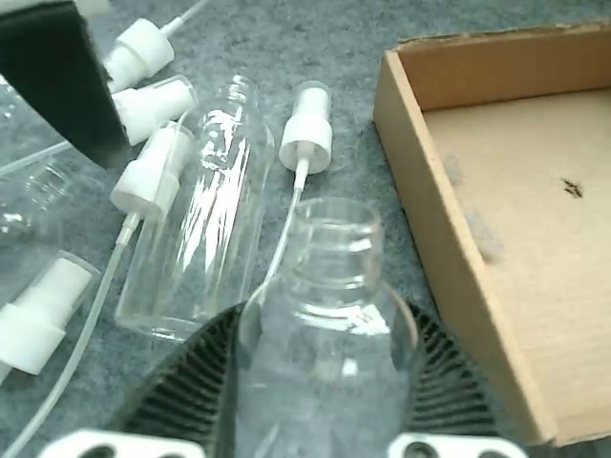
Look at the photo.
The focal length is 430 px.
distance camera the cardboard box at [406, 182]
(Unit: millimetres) Depth: 182 millimetres.
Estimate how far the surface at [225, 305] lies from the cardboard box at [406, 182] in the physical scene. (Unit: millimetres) approx 90 millimetres
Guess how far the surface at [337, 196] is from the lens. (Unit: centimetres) 19.7 centimetres, roughly.
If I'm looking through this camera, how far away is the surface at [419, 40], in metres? Estimated at 0.183 metres.
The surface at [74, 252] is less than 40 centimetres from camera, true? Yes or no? yes
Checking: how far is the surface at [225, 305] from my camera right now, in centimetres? Estimated at 17.4 centimetres.
